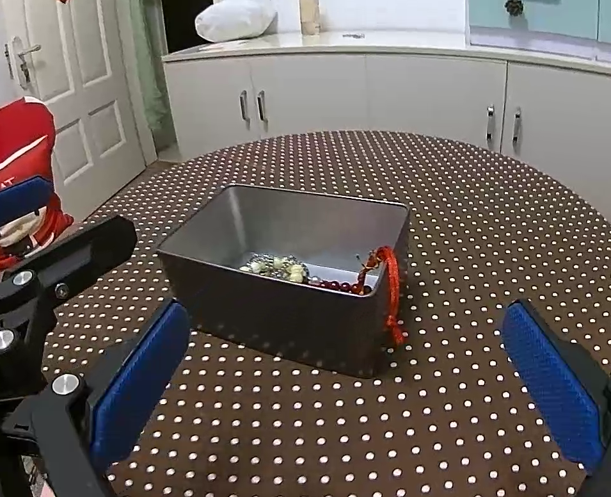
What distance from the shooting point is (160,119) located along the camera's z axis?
94.71 inches

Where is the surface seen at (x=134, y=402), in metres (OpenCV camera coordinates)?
(-0.041, 0.037, 0.083)

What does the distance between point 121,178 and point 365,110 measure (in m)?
1.718

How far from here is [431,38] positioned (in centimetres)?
103.2

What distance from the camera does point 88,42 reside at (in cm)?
169.7

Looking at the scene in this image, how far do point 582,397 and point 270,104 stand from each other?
1.212 m

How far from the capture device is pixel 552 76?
0.752 meters

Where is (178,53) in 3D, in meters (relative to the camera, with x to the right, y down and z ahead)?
(-0.487, -0.696, 1.278)

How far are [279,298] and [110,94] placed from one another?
2.267 m

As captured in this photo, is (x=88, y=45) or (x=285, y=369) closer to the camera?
(x=285, y=369)

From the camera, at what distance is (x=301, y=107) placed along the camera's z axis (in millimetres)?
1123

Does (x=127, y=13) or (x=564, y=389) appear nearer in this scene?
(x=564, y=389)

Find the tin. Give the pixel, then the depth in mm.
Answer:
[276, 314], 217 mm

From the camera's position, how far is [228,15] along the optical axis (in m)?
1.312

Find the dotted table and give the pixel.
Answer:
(346,448)

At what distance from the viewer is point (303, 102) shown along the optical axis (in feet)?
3.645

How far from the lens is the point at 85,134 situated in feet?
6.041

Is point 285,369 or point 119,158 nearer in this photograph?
point 285,369

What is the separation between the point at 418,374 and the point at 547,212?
22.8 centimetres
